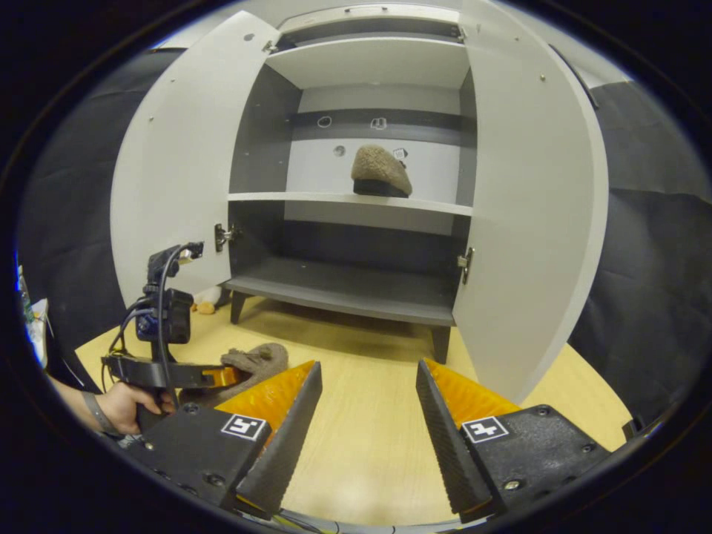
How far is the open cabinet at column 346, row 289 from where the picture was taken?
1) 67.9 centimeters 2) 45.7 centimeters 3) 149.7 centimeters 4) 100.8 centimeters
2
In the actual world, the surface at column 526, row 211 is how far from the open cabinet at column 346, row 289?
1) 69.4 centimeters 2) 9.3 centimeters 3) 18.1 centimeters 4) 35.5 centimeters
4
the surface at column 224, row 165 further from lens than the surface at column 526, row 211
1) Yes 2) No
1
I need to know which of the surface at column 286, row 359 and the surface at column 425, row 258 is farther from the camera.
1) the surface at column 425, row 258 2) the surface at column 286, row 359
1
